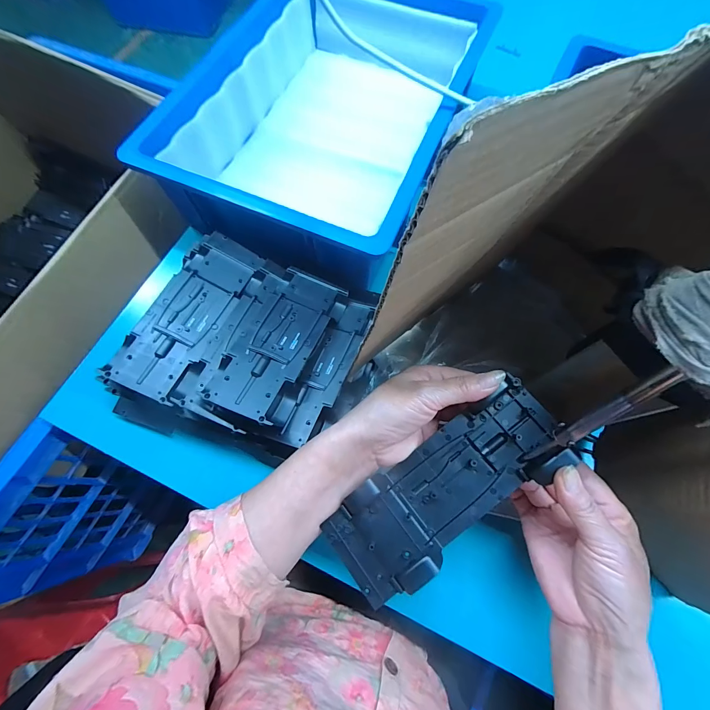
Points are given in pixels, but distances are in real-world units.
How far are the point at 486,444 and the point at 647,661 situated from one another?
0.509ft

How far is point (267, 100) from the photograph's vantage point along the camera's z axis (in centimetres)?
51.7

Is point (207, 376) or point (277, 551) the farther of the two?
point (207, 376)

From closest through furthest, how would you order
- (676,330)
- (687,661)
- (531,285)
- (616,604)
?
1. (676,330)
2. (616,604)
3. (531,285)
4. (687,661)

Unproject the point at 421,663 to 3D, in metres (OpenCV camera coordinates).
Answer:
(0.073, 0.337, 0.370)

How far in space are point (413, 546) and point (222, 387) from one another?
0.201 meters

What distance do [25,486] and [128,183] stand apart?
387 millimetres

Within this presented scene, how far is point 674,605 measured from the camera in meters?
0.452

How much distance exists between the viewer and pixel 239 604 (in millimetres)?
240

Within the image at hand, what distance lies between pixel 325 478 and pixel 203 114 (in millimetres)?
441

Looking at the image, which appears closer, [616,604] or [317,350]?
[616,604]

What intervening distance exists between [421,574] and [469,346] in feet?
0.680

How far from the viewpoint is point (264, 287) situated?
37.4 cm

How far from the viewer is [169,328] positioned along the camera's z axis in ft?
1.077

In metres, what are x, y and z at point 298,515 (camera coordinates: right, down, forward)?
(-0.043, 0.122, 0.258)

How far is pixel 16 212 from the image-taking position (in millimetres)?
699

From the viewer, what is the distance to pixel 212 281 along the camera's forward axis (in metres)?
0.364

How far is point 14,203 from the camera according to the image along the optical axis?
0.694 meters

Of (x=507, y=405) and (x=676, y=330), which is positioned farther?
(x=507, y=405)

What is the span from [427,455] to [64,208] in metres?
0.881

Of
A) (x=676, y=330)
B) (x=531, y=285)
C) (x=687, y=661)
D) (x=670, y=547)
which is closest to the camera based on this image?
(x=676, y=330)

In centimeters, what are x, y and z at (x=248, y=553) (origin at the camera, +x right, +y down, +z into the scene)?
(-7.8, 14.5, 24.7)

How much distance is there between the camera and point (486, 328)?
0.357 m
